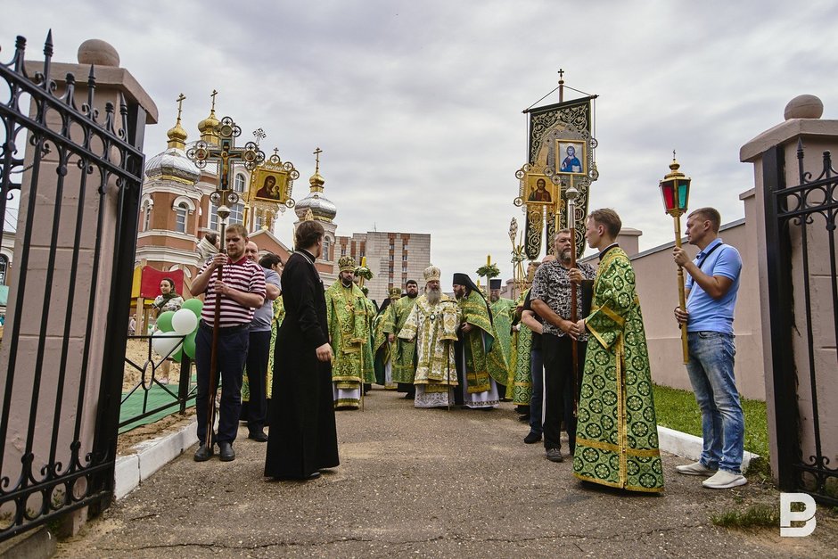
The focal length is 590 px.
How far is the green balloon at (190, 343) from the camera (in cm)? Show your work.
Edges: (193, 331), (191, 360)
Actual span ≈ 34.3 cm
Span in the image = √((193 − 191)² + (360 − 331)²) = 29 px
Distance from the camera = focal length × actual span ÷ span in the image = 590 × 34.3 ÷ 29 = 697.8 cm
